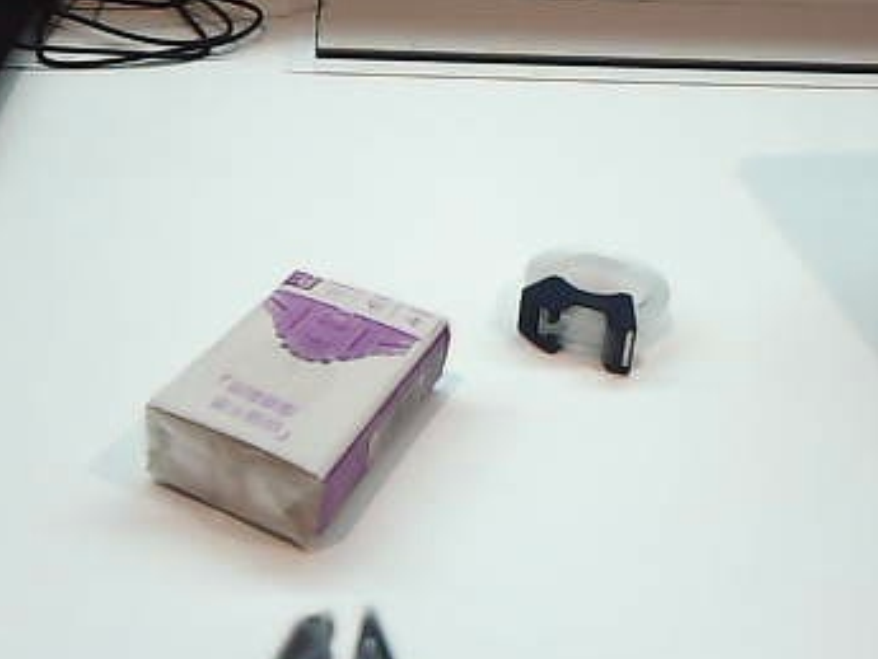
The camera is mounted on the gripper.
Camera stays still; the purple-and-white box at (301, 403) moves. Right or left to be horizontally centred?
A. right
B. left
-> A
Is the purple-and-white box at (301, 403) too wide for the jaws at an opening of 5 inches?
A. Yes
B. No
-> B
